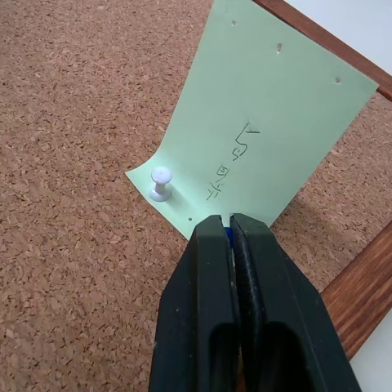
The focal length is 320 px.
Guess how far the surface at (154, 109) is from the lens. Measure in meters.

0.140 m or so.

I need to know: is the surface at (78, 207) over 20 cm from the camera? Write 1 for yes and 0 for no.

0

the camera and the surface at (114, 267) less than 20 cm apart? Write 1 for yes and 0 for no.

1

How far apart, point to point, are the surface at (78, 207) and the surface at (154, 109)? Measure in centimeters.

Around 5.7 cm, point to point.

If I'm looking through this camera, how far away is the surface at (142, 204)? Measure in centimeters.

Close to 11.3 cm.

